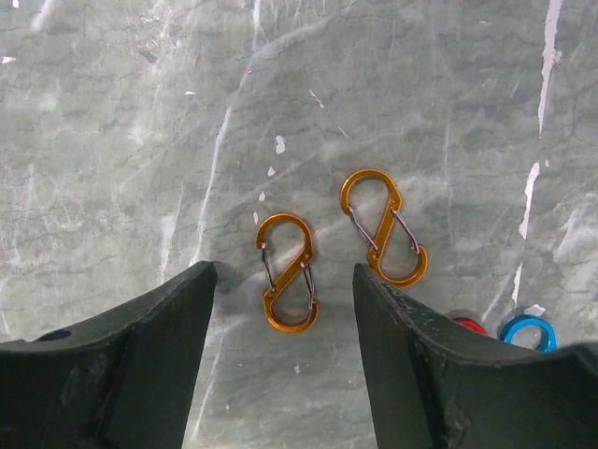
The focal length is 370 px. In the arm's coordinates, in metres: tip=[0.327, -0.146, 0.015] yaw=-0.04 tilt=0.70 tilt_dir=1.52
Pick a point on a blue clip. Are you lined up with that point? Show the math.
Blue clip: pixel (548, 339)
Spot straight below the gripper: (301, 270)
Gap right in the image ≈ 0.105 m
Gap up in the image ≈ -0.030 m
Image right, in the arm's axes = (cos(yaw), sin(yaw)) = (cos(-0.04), sin(-0.04)) = (0.999, -0.040)
Image up, in the arm's axes = (-sin(yaw), cos(yaw)) = (0.040, 0.999)
Move = gap right * image right + gap up * image up = 0.105 * (0.999, -0.040) + (-0.030) * (0.040, 0.999) = (0.104, -0.034) m
Goal = tip + move = (0.327, -0.146) + (0.104, -0.034) = (0.431, -0.180) m
Distance to move = sqrt(0.104^2 + (-0.034)^2) = 0.109 m
Lined up (within 0.02 m)? 0.109 >= 0.02, so no
